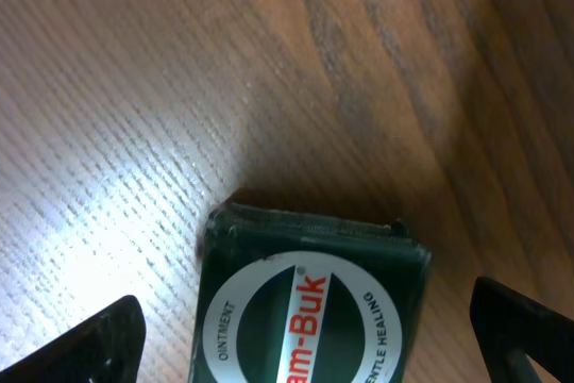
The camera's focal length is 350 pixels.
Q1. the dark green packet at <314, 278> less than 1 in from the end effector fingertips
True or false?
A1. True

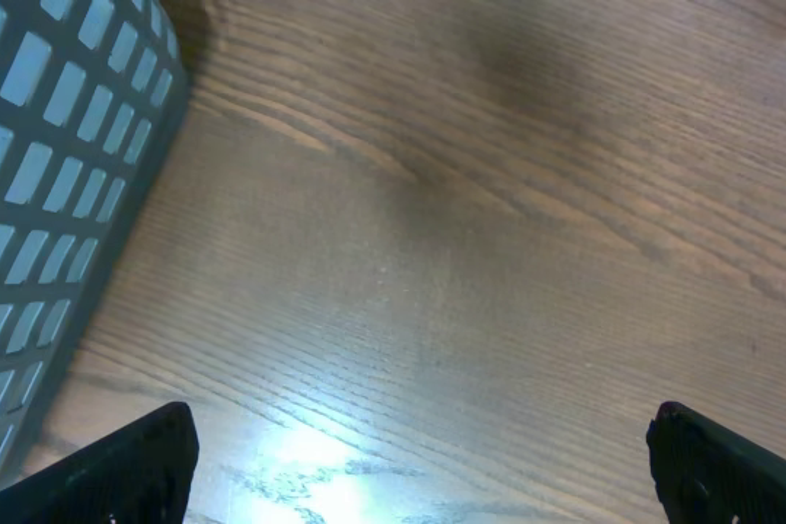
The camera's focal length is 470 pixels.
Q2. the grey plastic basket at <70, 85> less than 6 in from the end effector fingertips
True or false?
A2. False

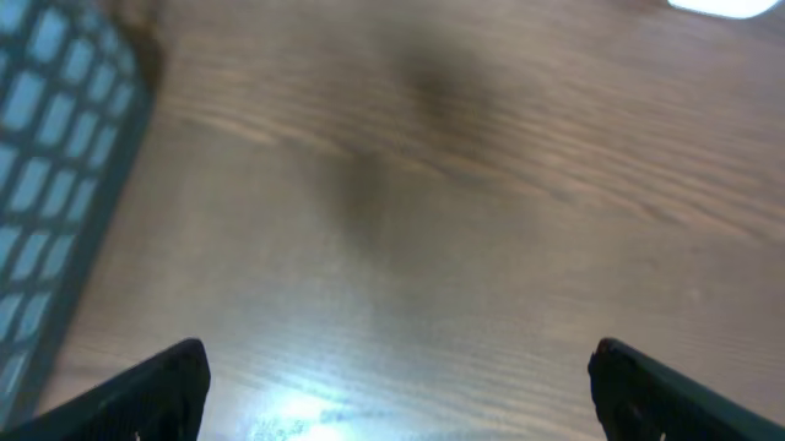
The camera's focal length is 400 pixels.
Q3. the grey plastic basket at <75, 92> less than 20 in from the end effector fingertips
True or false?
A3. True

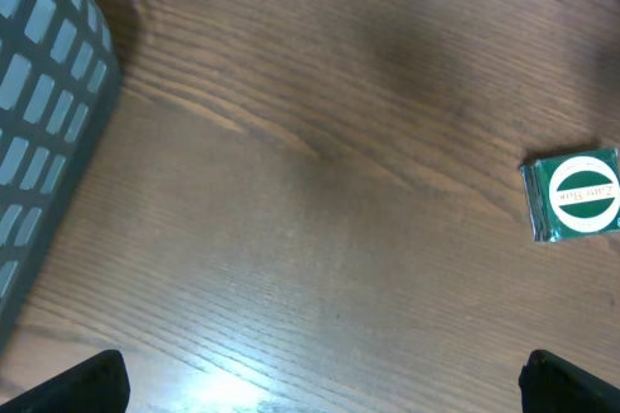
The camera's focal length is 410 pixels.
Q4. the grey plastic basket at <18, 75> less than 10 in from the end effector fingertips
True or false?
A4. True

